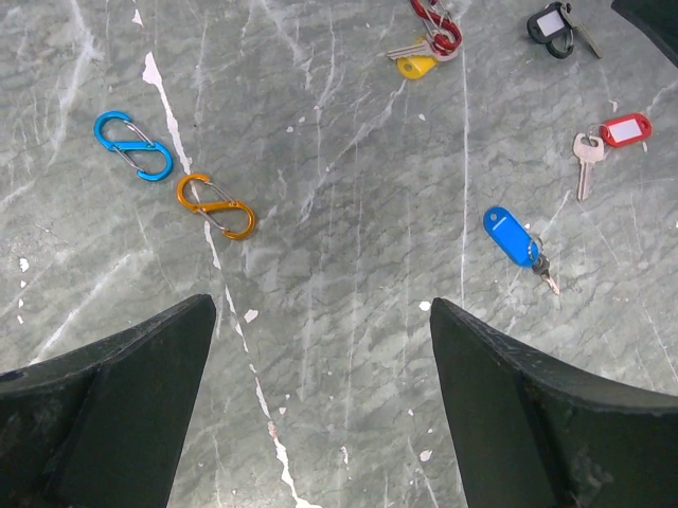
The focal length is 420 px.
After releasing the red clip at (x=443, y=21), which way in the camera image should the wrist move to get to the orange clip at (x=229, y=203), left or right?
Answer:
left
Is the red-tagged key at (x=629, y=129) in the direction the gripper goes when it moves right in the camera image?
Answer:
yes
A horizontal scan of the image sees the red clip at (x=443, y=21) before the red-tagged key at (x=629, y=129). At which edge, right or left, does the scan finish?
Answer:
right
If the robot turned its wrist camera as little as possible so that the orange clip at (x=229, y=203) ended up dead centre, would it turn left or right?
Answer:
left
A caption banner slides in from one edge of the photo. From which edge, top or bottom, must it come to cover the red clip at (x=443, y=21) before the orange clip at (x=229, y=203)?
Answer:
top
